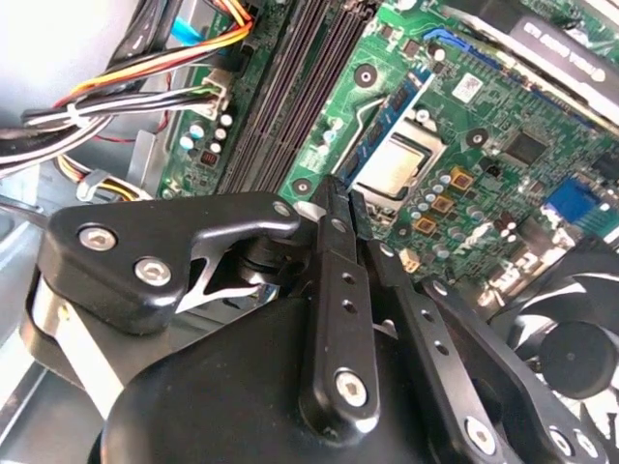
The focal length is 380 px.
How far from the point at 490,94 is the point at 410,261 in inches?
4.49

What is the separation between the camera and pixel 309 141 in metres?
0.222

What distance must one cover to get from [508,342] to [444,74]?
0.157 m

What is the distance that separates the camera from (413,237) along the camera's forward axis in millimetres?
262

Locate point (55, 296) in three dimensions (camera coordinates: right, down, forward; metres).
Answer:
(-0.049, 0.013, 0.073)

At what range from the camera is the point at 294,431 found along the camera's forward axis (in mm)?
61

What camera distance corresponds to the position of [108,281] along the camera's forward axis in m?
0.068

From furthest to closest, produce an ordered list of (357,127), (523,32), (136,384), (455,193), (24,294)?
1. (455,193)
2. (357,127)
3. (24,294)
4. (523,32)
5. (136,384)

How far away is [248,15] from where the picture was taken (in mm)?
159

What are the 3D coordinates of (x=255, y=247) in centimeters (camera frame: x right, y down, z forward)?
(-1.5, 0.6, 11.2)

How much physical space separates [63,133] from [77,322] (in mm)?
126

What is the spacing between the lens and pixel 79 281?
0.069 m

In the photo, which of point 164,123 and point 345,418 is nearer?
point 345,418

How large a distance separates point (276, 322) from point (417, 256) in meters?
0.205

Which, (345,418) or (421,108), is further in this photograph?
(421,108)

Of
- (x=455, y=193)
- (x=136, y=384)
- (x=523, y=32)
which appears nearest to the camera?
(x=136, y=384)

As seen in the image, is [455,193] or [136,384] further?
[455,193]

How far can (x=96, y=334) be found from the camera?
0.069 metres

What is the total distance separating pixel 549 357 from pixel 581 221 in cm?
8.3

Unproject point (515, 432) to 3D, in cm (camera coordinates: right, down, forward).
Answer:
(4.7, 4.6, 8.5)

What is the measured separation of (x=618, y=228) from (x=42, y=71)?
0.340 m

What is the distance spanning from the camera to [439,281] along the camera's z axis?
4.99 inches

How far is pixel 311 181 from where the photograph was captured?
0.781 ft
